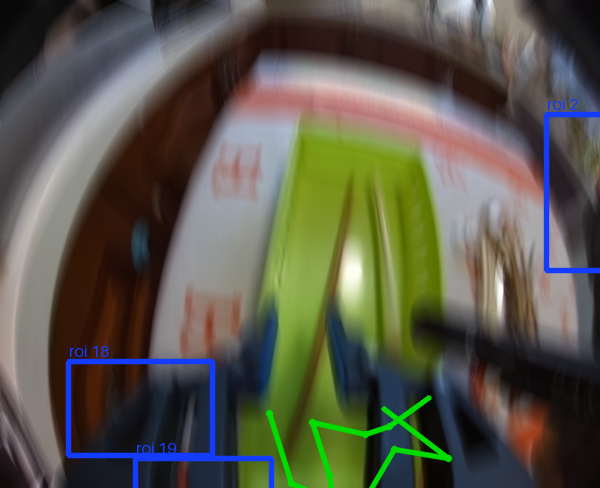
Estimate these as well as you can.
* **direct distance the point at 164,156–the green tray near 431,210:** 34.3cm
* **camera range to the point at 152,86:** 16.7cm
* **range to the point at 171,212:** 31.9cm
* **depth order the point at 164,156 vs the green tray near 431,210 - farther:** The point at 164,156
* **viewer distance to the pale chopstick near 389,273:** 17.6cm
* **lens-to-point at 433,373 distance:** 6.3cm
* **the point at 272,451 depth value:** 12.4cm
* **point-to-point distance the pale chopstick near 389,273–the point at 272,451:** 16.8cm
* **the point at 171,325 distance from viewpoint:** 15.7cm
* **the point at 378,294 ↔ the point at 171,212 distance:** 31.6cm
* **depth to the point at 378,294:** 17.5cm
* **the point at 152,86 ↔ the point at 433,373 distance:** 33.0cm
